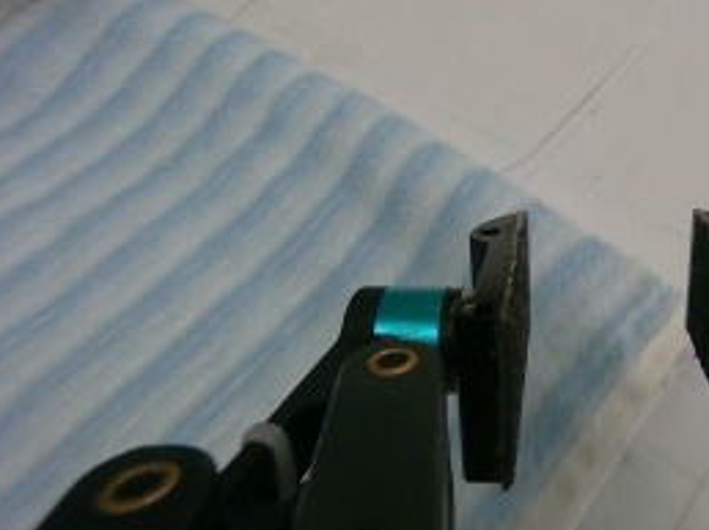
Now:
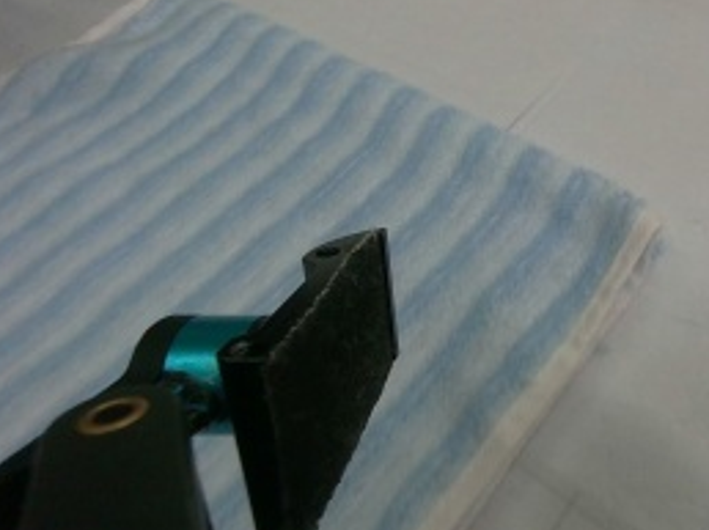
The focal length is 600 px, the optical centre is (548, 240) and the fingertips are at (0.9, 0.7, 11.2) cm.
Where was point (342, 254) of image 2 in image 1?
[505, 233]
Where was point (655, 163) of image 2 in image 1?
out of view
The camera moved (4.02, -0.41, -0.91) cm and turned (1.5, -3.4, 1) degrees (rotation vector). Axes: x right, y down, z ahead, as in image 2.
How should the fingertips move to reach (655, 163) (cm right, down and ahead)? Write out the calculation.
Match in image 1: out of view, so can't triangulate
Depth ≈ 20.6 cm
Right of the camera = (x - centre x) * depth / focal length = (655 - 548) * 20.6 / 600 = 3.7 cm
Down from the camera = (y - centre y) * depth / focal length = (163 - 240) * 20.6 / 600 = -2.6 cm
From the fingertips = (right, down, depth) - fingertips = (3.7, -2.6, 20.6) - (0.9, 0.7, 11.2) = (2.8, -3.3, 9.4) cm
Between the fingers? no
